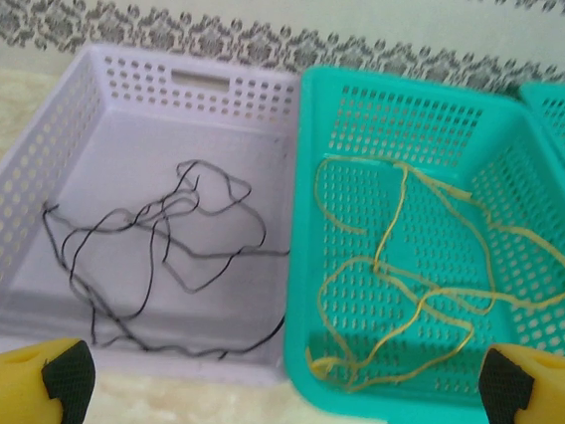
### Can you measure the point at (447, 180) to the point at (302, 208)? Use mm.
Approx. 274 mm.

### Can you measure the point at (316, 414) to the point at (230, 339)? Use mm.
Approx. 93 mm.

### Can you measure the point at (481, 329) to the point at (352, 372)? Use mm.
Approx. 142 mm.

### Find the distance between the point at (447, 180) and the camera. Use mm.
Approx. 493 mm.

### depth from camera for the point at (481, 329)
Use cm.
Approx. 37.3 cm.

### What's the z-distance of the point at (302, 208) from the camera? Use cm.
Approx. 30.1 cm.

